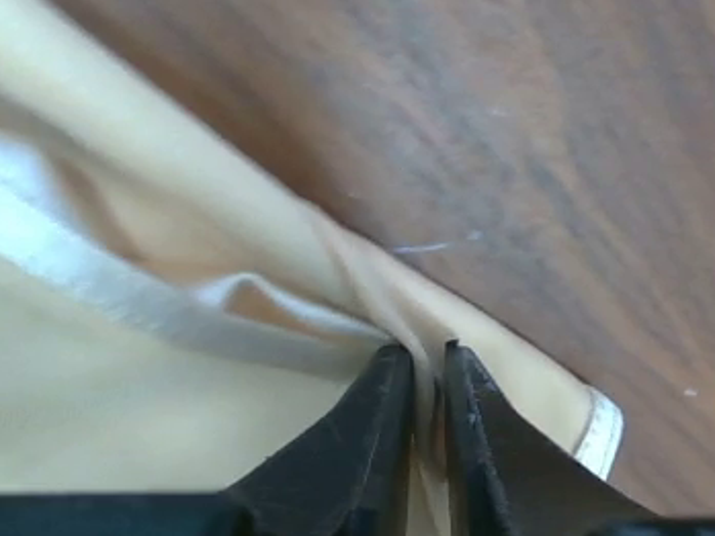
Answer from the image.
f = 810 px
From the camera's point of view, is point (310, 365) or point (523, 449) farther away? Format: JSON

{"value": "point (310, 365)"}

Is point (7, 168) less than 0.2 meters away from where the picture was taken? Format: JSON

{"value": true}

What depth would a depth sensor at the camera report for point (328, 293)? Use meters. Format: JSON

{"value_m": 0.148}

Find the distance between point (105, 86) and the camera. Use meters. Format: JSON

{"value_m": 0.133}

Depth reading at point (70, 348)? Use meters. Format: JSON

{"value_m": 0.144}

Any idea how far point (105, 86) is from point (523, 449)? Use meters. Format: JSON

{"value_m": 0.088}

